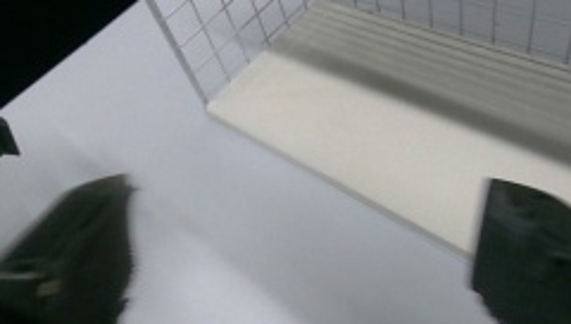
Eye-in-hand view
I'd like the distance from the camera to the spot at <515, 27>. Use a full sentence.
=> The distance between the lens and the spot at <515, 27> is 39.7 centimeters.
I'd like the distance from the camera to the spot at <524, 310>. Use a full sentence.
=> The distance between the lens and the spot at <524, 310> is 8.2 centimeters.
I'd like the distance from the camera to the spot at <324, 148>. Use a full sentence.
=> The distance between the lens and the spot at <324, 148> is 36.3 centimeters.
